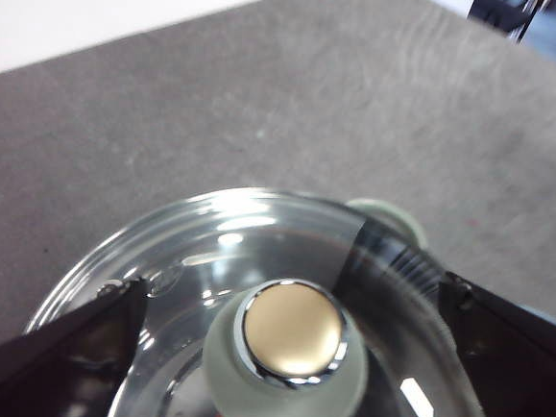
1. What's the depth to the knob near (290, 330)? A rough figure will do. Spell it out.
seventeen centimetres
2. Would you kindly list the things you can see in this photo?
I can see a shiny round lid with a gold-topped knob, a grey surface, part of a pale green rounded object, and two dark gripper fingers.
3. please estimate depth for the surface at (471, 35)
A rough figure will do. Spell it out.
seventy-five centimetres
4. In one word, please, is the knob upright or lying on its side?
Upright
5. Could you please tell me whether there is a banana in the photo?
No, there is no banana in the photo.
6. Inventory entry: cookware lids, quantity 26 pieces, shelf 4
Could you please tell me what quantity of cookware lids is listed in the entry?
26 pieces
